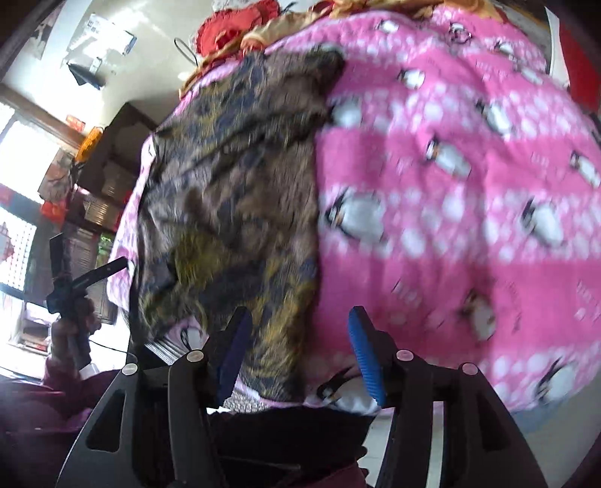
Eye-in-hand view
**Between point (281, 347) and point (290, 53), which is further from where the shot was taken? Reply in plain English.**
I think point (290, 53).

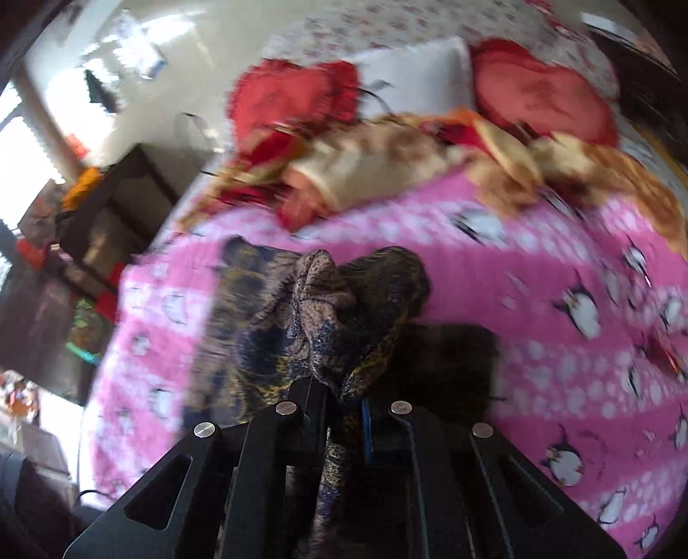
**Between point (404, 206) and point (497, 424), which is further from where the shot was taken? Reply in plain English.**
I think point (404, 206).

